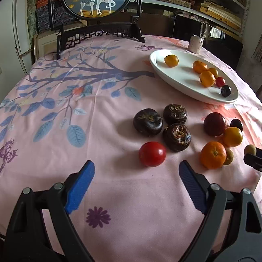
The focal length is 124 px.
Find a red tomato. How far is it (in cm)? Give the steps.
Location: (152, 154)
Edge pixels: (138, 154), (166, 154)
Size in pixels = 166 - 138 = 28 px
Actual size: about 3.2 cm
Depth = focal length * actual size / size in pixels = 124 * 3.2 / 28 = 14.2 cm
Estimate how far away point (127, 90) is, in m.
0.230
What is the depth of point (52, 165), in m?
0.131
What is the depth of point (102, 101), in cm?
20.7
